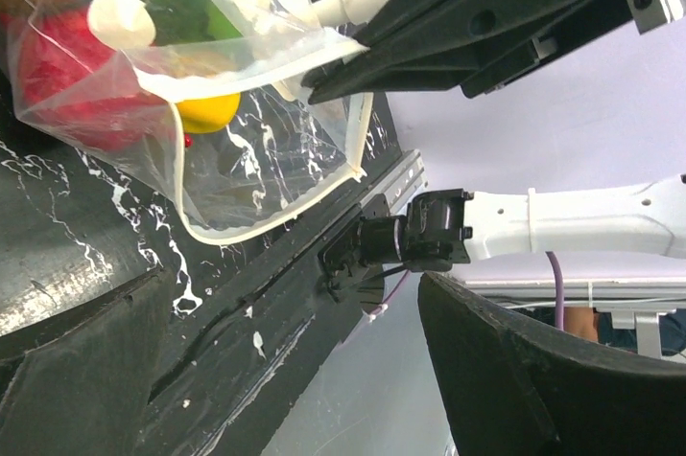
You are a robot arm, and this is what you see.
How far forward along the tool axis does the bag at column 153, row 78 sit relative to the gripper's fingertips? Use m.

roughly 0.044 metres

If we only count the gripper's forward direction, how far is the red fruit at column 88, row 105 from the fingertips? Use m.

roughly 0.082 metres

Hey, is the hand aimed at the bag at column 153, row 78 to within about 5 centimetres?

no

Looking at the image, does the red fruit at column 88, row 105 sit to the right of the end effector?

no

